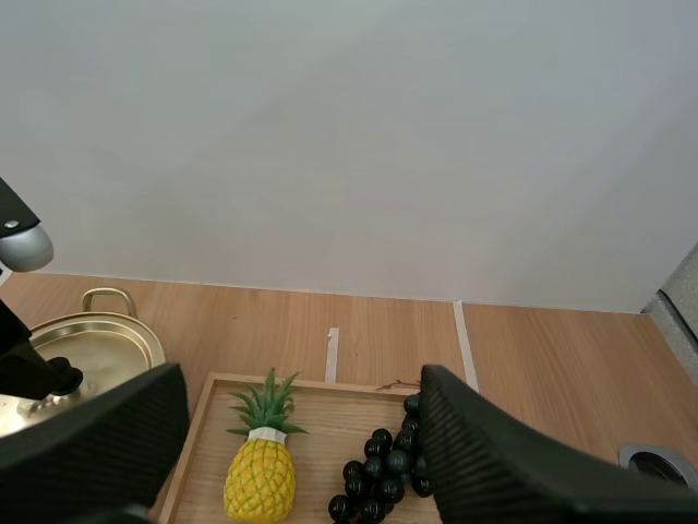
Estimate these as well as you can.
> the depth at pixel 293,444 in inches?
Roughly 16.3 inches.
> what's the real distance pixel 420,25 to pixel 293,444
Measure in inches.
Roughly 15.7 inches.
> which one is more distant pixel 271,268 or pixel 336,435
Pixel 271,268.
> How far is pixel 654,350 from where the picture was taken in inches?
Roughly 20.6 inches.
